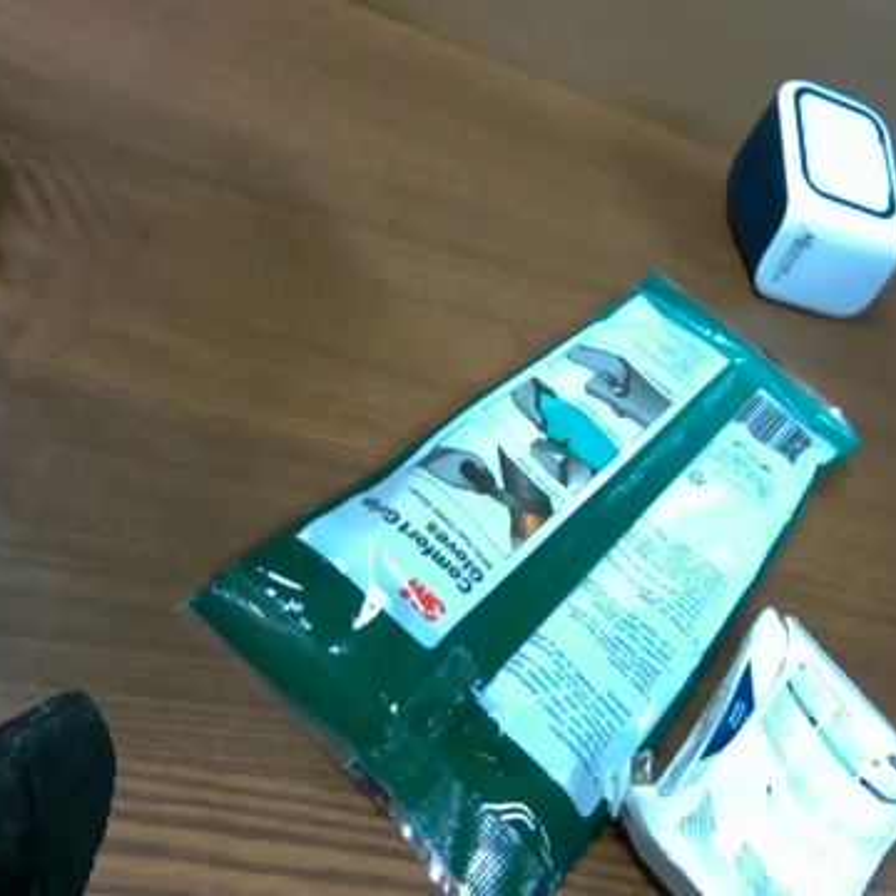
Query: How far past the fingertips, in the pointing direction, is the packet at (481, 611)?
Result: 0.147 m along the approach axis.
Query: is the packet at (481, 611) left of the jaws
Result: Yes
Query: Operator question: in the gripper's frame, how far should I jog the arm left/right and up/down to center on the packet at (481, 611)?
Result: It's 0.015 m to the left and 0.094 m down in the gripper's frame.
